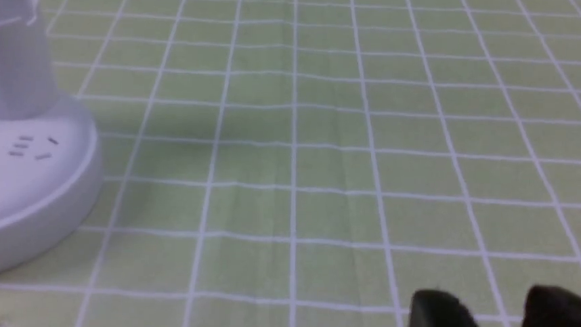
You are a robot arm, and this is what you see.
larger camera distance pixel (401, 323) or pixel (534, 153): pixel (534, 153)
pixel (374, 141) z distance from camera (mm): 392
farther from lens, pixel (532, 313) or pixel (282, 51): pixel (282, 51)
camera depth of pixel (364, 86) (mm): 443
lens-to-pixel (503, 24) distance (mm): 530
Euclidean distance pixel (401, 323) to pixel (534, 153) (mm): 167
